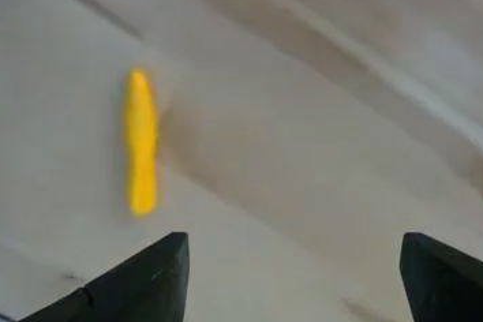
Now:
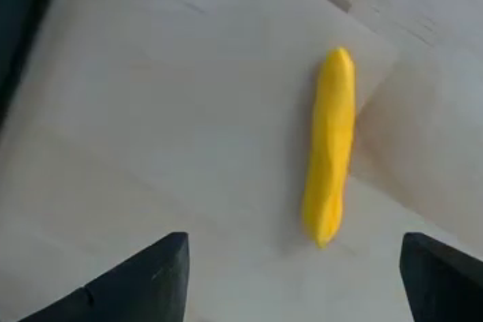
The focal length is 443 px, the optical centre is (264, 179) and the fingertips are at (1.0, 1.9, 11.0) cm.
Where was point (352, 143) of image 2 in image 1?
[157, 139]
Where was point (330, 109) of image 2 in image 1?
[137, 114]
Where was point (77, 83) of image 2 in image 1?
out of view
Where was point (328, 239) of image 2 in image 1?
[147, 211]
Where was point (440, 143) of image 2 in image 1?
[227, 143]
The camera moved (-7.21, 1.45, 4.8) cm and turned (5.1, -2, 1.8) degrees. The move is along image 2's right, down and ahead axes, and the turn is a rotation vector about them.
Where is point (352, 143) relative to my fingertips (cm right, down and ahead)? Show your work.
Same point in image 1: (157, 139)
Lens distortion: small
Without the rotation = (157, 139) rotated by (-5.1, 2, -1.8) degrees = (173, 182)
Parallax in x = 173 - 352 = -179 px
Pixels from centre = 173 - 264 = -91 px
Depth = (focal length · move right - pixels from centre · move ahead) / parallax = (443 · (-7.21) - (-91) · 4.8) / (-179) = (-3194.03 - (-436.8)) / (-179) = -2757.23 / (-179) = 15.4 cm
Right of the camera = (x - centre x) · depth / focal length = (352 - 264) · 15.4 / 443 = 3.1 cm
Down from the camera = (y - centre y) · depth / focal length = (143 - 179) · 15.4 / 443 = -1.3 cm
From the fingertips = (right, down, depth) - fingertips = (3.1, -1.3, 15.4) - (1.0, 1.9, 11.0) = (2.1, -3.2, 4.4) cm
Between the fingers? no
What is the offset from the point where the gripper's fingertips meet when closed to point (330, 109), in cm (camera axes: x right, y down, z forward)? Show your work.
Same point in image 1: (137, 114)
Lens distortion: small
Without the rotation = (137, 114) rotated by (-5.1, 2, -1.8) degrees = (153, 158)
Parallax in x = 153 - 330 = -177 px
Pixels from centre = 153 - 264 = -111 px
Depth = (focal length · move right - pixels from centre · move ahead) / parallax = (443 · (-7.21) - (-111) · 4.8) / (-177) = (-3194.03 - (-532.8)) / (-177) = -2661.23 / (-177) = 15.0 cm
Right of the camera = (x - centre x) · depth / focal length = (330 - 264) · 15.0 / 443 = 2.2 cm
Down from the camera = (y - centre y) · depth / focal length = (109 - 179) · 15.0 / 443 = -2.4 cm
From the fingertips = (right, down, depth) - fingertips = (2.2, -2.4, 15.0) - (1.0, 1.9, 11.0) = (1.2, -4.3, 4.0) cm
Between the fingers? no
